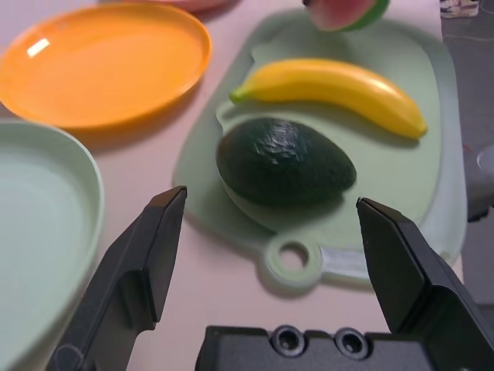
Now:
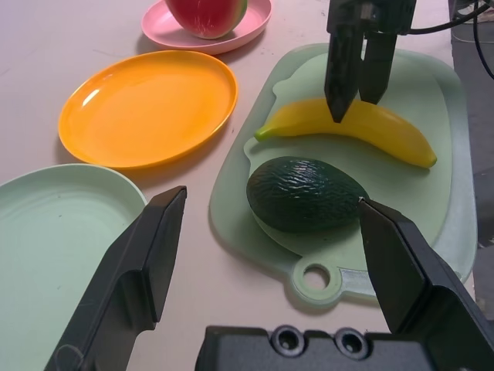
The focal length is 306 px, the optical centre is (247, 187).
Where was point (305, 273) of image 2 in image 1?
[280, 251]
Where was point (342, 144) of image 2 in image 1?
[325, 112]
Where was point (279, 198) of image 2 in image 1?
[254, 162]
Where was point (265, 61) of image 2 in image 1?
[244, 21]
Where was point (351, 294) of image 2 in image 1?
[331, 276]
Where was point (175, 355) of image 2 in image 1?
hidden
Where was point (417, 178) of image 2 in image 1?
[406, 149]
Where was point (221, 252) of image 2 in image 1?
[185, 227]
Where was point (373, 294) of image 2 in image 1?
[356, 275]
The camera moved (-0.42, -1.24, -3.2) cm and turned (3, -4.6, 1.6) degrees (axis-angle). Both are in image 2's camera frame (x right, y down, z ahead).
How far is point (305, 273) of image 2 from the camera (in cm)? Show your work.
Match in image 1: (280, 251)
Lens distortion: small
With the camera's turn undone = (280, 251) rotated by (-3, 4.6, -1.6) degrees = (308, 268)
Shift in y = 268 − 273 = -5 px, too small to triangulate
Depth ≈ 22.3 cm
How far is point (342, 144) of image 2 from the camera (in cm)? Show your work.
Match in image 1: (325, 112)
Lens distortion: small
With the camera's turn undone = (325, 112) rotated by (-3, 4.6, -1.6) degrees = (349, 125)
Shift in y = 125 − 144 = -19 px
Pixels from centre = 125 − 187 = -62 px
Depth = (focal length × move down − pixels from centre × move ahead) / shift = (306 × (-1.24) − (-62) × (-3.2)) / (-19) = (-379.44 − 198.4) / (-19) = -577.84 / (-19) = 30.4 cm
